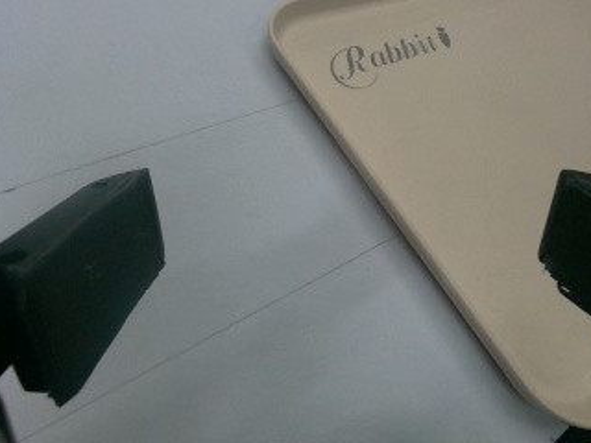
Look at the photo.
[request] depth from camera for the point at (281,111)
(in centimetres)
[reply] The estimated depth of the point at (281,111) from the camera is 20.9 centimetres.
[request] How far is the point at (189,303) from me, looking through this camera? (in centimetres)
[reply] From the viewpoint of this photo, the point at (189,303) is 15.9 centimetres away.
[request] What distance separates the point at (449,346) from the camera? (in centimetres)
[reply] The point at (449,346) lies at roughly 16.9 centimetres from the camera.
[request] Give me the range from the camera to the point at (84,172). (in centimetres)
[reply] In this image, the depth of the point at (84,172) is roughly 17.6 centimetres.
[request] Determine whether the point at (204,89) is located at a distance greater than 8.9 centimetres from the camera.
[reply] Yep.
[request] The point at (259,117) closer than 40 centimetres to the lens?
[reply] Yep.
